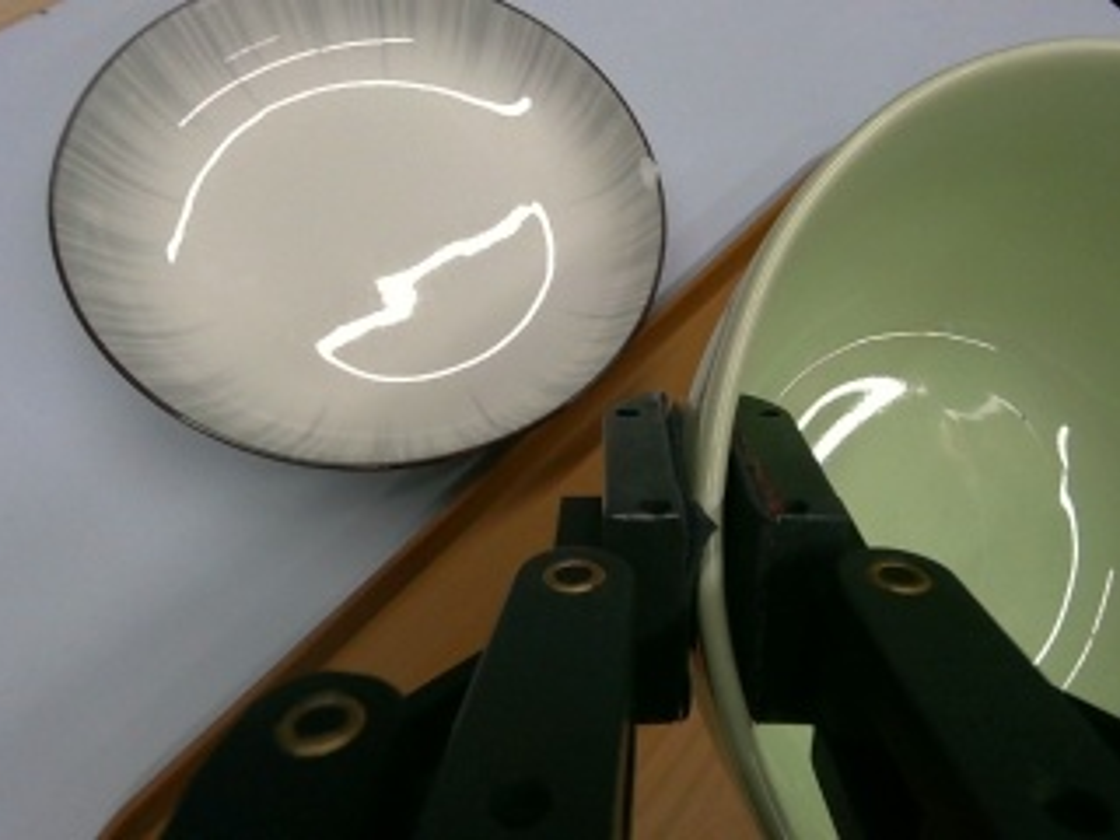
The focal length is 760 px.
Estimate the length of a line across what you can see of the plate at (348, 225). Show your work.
True size ≈ 18.0 cm
Opposite edges: (50, 232), (663, 232)
Size in the image = 663 - 50 = 613 px
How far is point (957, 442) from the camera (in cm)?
16.4
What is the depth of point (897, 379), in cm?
16.2
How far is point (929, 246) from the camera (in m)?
0.141
